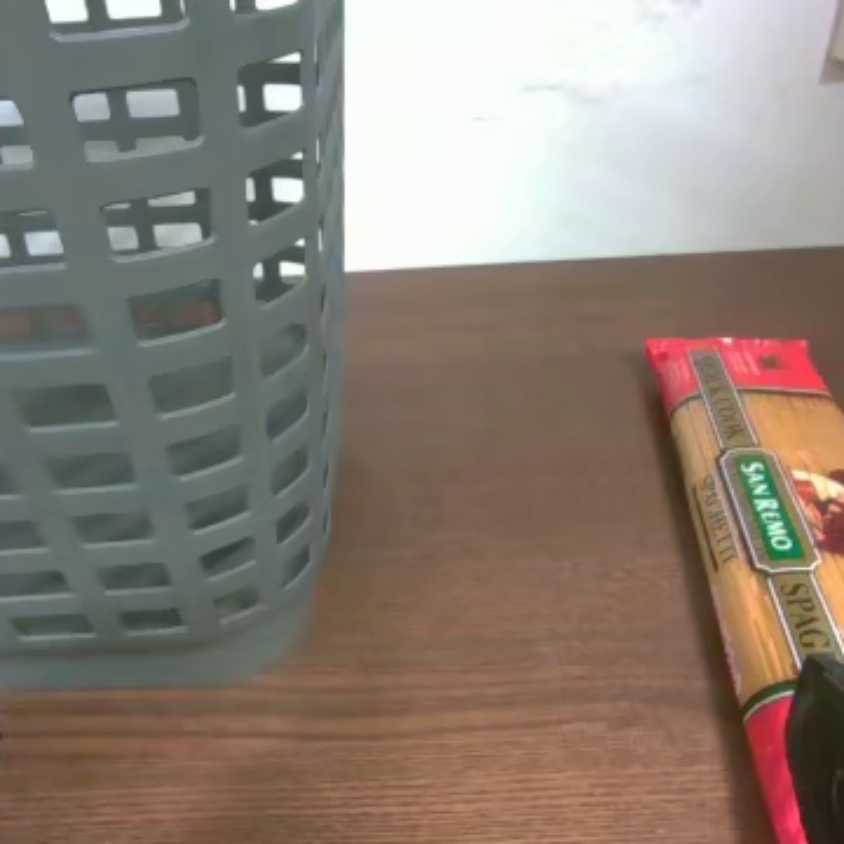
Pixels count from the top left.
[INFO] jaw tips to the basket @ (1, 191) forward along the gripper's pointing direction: 0.092 meters
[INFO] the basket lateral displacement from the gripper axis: 0.084 meters to the left
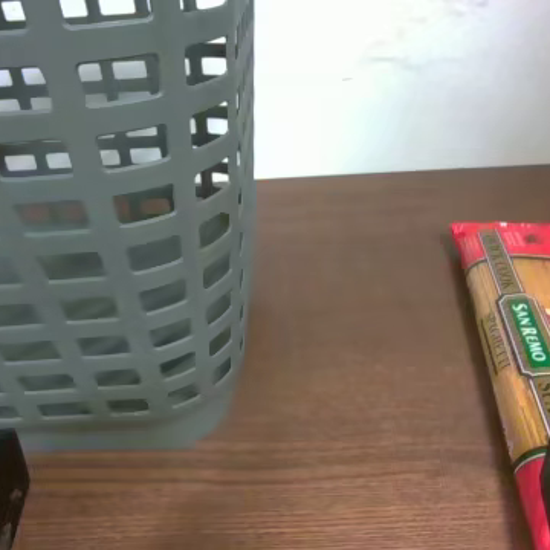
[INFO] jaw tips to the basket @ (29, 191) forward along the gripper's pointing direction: 0.097 meters
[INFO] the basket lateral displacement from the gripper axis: 0.091 meters to the left
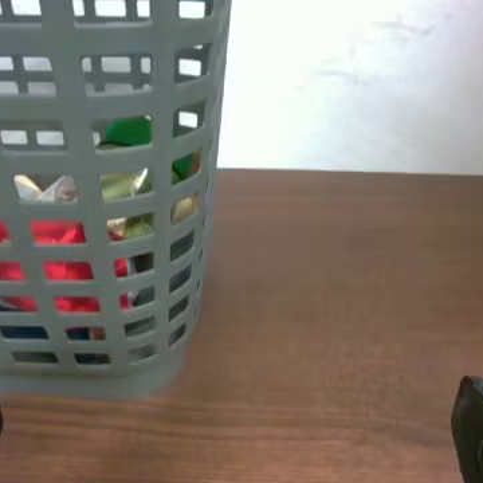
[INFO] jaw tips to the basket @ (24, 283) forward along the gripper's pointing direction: 0.114 meters
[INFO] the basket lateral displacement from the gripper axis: 0.103 meters to the left
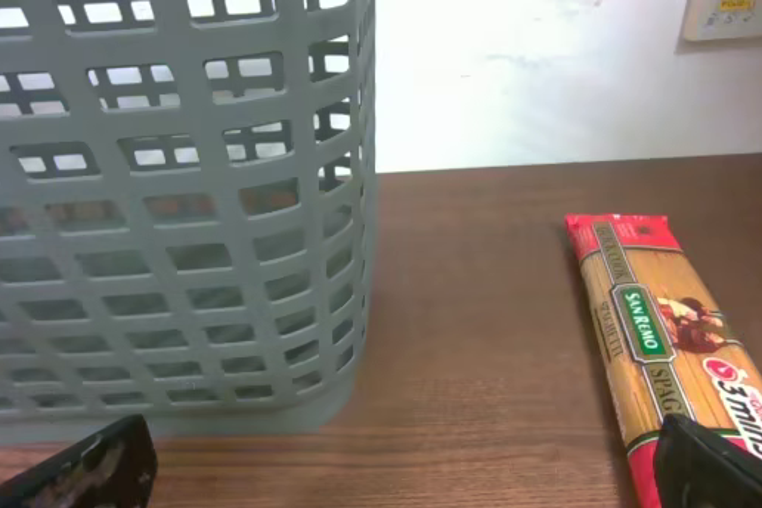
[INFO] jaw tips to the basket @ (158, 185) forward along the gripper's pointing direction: 0.096 meters
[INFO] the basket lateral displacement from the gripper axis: 0.091 meters to the left
